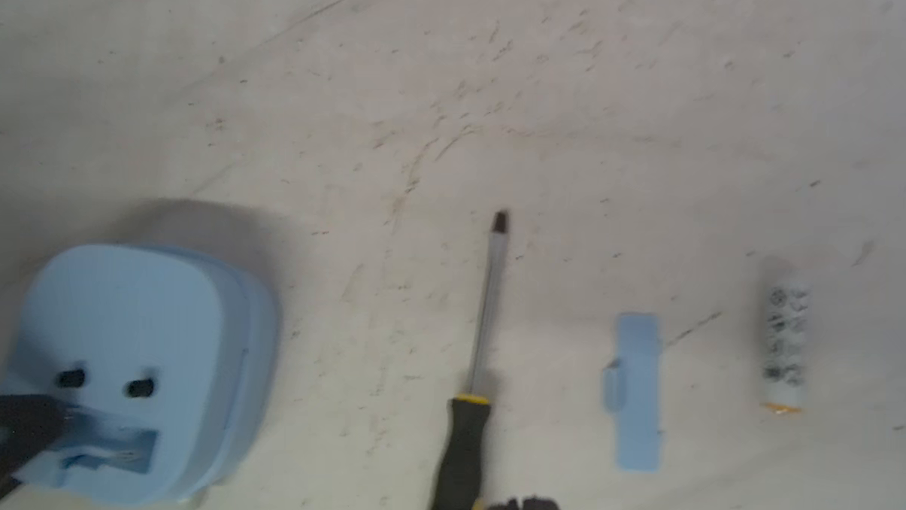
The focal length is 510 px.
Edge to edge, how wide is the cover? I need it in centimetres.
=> 2.3 centimetres
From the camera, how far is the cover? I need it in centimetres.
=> 20.8 centimetres
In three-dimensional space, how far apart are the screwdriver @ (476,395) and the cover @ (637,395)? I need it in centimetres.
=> 6.7 centimetres
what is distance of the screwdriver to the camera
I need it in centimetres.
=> 21.6 centimetres
